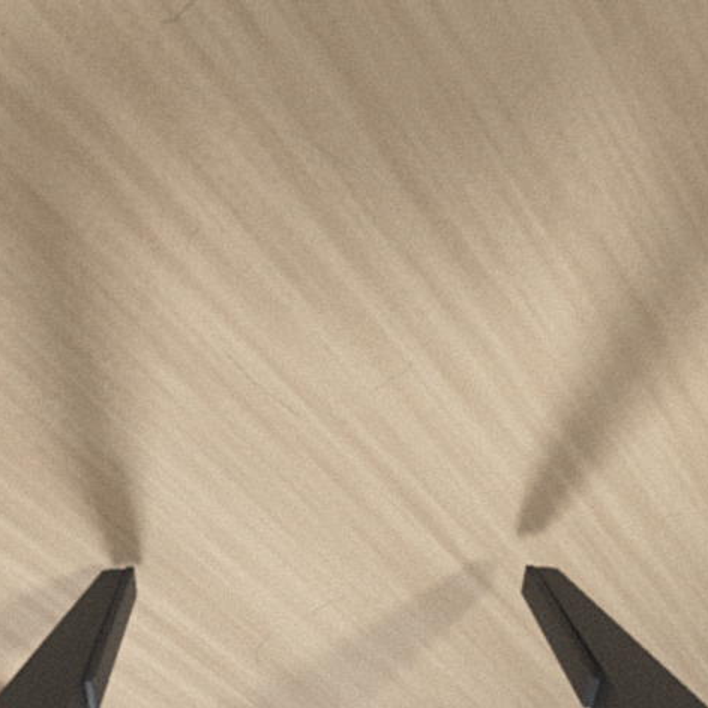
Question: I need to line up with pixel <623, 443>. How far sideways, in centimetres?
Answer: right 6.2 centimetres

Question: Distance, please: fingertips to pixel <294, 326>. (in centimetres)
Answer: 5.3 centimetres

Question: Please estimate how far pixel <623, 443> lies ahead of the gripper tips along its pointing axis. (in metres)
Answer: 0.011 metres

